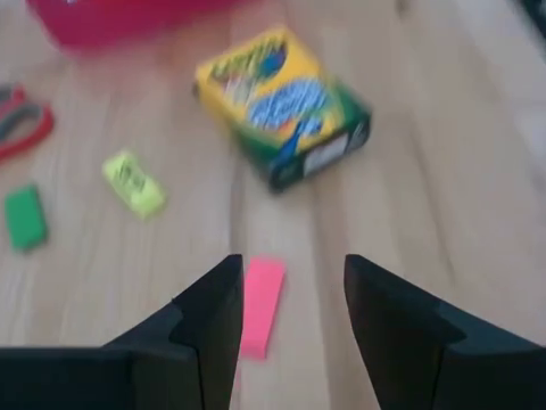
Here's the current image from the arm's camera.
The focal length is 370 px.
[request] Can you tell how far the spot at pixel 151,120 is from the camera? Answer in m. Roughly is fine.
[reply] About 0.26 m
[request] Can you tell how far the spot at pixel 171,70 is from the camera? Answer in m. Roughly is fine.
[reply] About 0.29 m
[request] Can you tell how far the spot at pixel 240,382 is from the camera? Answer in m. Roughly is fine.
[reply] About 0.17 m
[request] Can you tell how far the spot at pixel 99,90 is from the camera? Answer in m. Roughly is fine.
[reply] About 0.28 m
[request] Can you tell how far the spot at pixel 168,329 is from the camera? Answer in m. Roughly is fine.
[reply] About 0.06 m
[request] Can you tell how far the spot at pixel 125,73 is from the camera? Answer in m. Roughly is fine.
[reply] About 0.29 m
